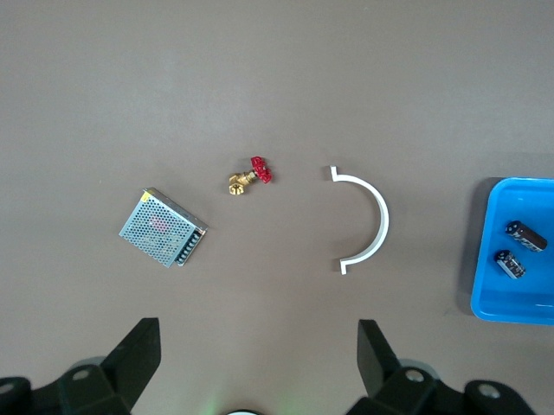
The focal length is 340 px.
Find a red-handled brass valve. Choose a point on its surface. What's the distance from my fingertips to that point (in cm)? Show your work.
Where the fingertips would meet: at (258, 337), depth ≈ 16.4 cm
Red-handled brass valve: at (239, 181), depth ≈ 58.7 cm
Ahead = object depth - fingertip depth = 58.7 - 16.4 = 42.3 cm
Right of the fingertips ≈ -6.0 cm
Down from the fingertips ≈ -11.5 cm
Straight-line distance = √(ahead² + right² + down²) = √(42.3² + (-6.0)² + (-11.5)²) = 44.2 cm
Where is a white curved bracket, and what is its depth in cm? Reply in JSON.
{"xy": [338, 177], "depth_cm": 58.1}
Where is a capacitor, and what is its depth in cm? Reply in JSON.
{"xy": [505, 258], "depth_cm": 59.0}
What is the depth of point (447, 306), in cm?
64.2
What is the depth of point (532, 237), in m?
0.57
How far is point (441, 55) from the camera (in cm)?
55.9
